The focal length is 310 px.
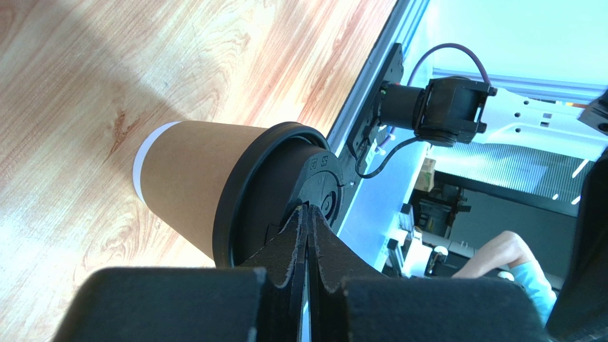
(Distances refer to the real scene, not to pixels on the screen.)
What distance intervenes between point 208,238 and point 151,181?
2.17 inches

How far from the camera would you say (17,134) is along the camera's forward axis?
13.0 cm

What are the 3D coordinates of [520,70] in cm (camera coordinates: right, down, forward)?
(48.1, -23.6, 69.2)

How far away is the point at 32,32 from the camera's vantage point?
12.5 centimetres

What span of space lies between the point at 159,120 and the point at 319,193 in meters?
0.108

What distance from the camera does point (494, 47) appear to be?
665 millimetres

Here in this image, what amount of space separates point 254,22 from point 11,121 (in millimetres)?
159

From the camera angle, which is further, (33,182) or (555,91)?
(555,91)

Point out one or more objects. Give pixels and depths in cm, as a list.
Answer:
- lid (257,192): 12.7 cm

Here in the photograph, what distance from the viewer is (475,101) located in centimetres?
38.2

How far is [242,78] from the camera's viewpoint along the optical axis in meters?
0.233

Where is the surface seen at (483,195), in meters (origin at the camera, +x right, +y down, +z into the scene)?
(2.349, 0.288, 4.103)

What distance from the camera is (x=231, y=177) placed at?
12.5 centimetres

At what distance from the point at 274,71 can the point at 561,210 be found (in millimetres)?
4716

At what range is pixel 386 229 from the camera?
0.784m

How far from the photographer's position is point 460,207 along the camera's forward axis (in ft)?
13.697

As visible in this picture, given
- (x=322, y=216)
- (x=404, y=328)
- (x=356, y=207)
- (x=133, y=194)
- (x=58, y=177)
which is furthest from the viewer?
(x=356, y=207)

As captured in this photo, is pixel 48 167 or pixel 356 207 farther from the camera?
pixel 356 207
